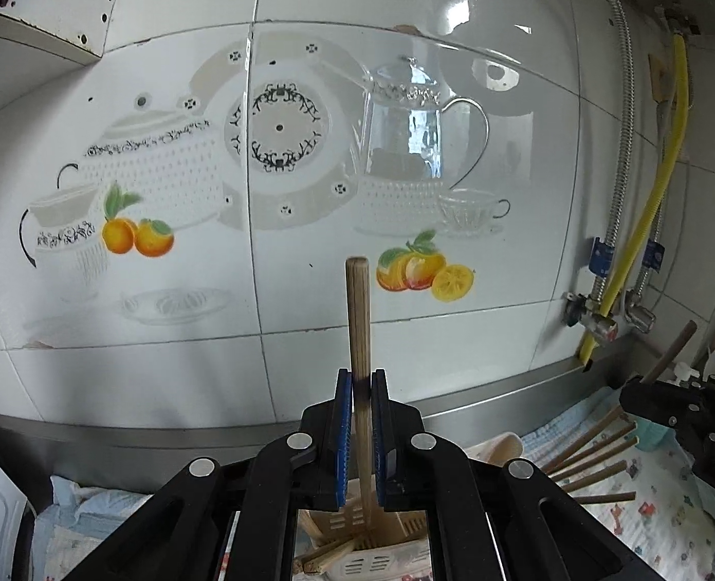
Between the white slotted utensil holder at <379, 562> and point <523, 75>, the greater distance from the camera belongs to point <523, 75>.
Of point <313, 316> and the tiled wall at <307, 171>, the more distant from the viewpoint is point <313, 316>.
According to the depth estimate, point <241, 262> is 22.9 centimetres from the camera.
